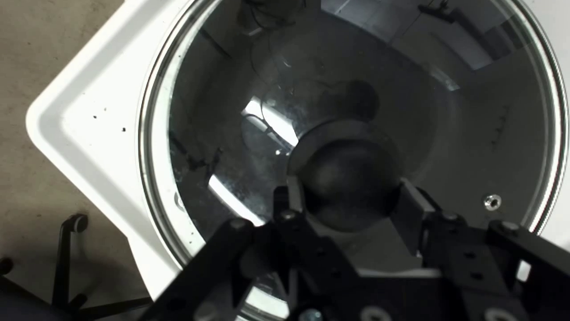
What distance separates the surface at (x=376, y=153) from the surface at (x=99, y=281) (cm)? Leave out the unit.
142
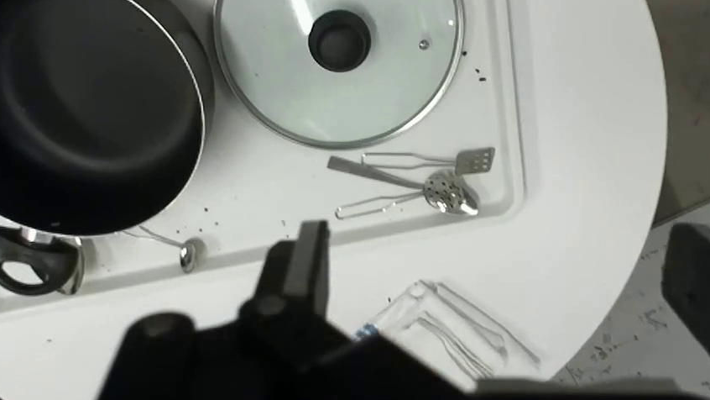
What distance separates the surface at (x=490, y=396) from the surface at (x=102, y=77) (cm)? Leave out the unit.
62
